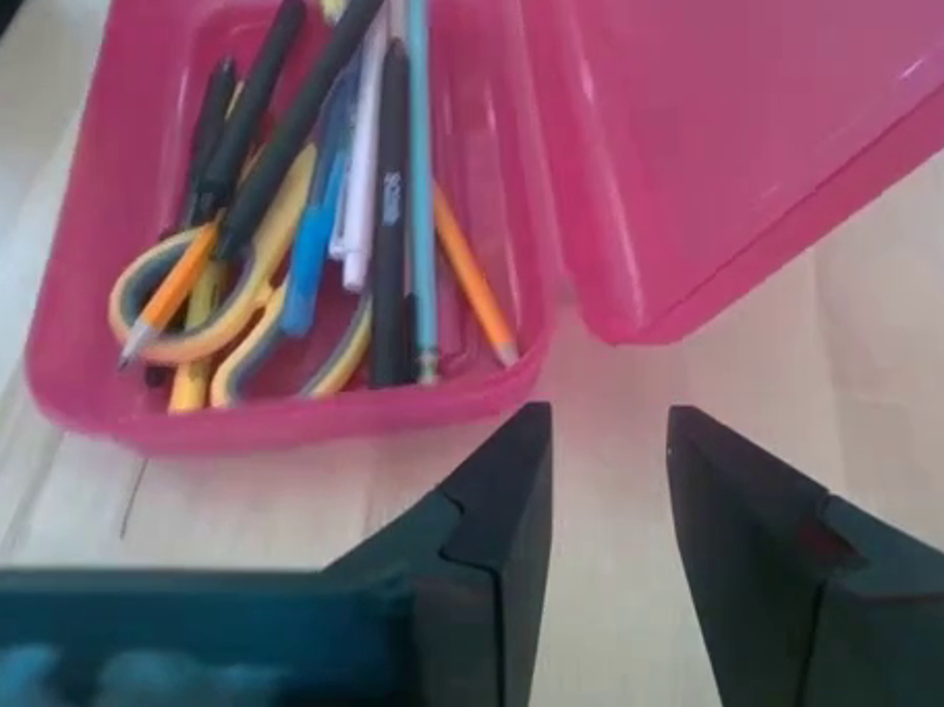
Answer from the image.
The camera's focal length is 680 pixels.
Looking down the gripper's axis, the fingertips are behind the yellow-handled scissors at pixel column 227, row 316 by 3.5 in.
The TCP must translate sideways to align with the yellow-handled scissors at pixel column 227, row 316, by 4.1 in to the left.
